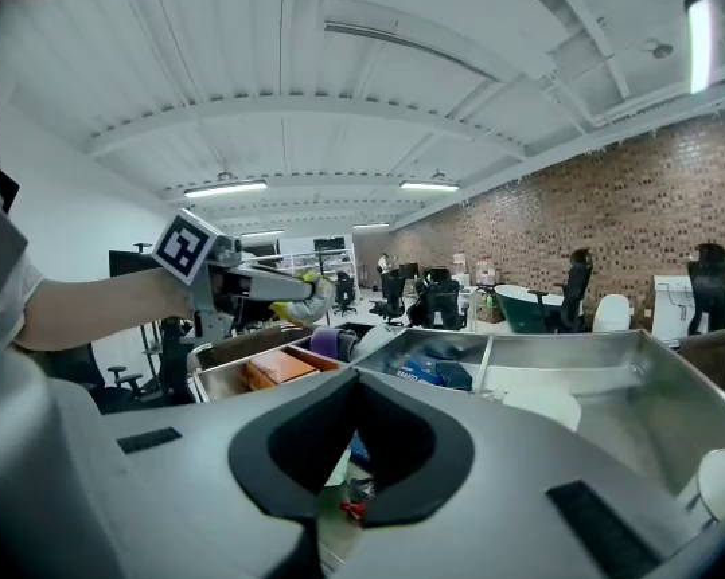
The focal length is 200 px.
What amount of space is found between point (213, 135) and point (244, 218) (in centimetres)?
261.0

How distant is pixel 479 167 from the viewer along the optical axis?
2906 millimetres

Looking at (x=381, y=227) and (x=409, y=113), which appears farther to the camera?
(x=381, y=227)

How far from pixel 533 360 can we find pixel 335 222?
471.2 centimetres

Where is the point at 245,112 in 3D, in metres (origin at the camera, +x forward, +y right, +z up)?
(1.227, -1.017, 1.492)

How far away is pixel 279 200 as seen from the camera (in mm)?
3838

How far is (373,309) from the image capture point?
330.5 cm

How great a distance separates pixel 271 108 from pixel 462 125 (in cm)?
207.9

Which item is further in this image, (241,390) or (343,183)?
(343,183)

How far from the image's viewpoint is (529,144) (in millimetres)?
2047

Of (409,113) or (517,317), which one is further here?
(517,317)

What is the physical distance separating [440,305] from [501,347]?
1.92 meters

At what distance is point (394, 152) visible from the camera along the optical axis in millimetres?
2522

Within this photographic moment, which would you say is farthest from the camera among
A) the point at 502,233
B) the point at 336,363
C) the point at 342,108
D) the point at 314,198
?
the point at 314,198

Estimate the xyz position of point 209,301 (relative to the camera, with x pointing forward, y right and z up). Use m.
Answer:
(0.208, -0.180, -0.017)

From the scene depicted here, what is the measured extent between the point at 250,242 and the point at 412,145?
4.10 metres

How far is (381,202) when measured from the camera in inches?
167.97

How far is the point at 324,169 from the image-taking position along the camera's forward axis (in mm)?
2905

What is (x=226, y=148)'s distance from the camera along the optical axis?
6.159ft

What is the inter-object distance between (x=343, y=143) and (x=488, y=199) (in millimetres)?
2669

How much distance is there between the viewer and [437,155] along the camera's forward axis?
2.59m

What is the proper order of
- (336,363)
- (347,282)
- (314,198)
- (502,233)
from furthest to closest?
(347,282) → (314,198) → (502,233) → (336,363)

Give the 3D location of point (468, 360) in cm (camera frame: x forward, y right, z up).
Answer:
(41.5, 23.6, -16.3)
